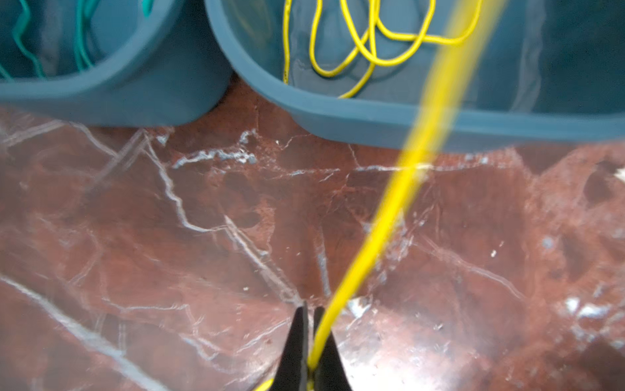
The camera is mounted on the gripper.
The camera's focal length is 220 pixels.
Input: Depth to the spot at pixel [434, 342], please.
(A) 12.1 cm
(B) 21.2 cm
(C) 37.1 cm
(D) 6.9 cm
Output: (A) 12.1 cm
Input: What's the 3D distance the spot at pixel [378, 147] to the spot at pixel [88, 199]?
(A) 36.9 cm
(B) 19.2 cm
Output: (B) 19.2 cm
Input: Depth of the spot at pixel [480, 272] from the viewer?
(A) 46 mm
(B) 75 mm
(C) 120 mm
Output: (C) 120 mm
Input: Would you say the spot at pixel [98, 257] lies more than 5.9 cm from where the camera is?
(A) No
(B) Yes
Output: (B) Yes
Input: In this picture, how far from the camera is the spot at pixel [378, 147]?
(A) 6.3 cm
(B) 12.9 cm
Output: (B) 12.9 cm
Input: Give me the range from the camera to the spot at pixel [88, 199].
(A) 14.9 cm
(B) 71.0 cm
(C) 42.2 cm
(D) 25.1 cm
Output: (A) 14.9 cm
